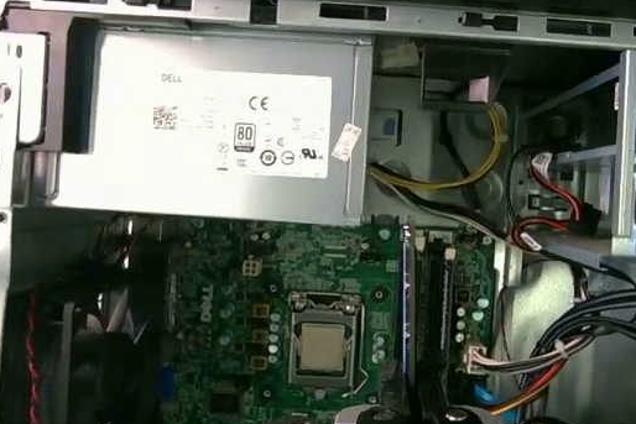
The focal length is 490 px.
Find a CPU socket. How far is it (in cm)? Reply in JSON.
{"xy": [324, 319], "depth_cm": 34.2}
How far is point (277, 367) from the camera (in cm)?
34.5
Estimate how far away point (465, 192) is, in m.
0.357
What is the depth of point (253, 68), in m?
0.205
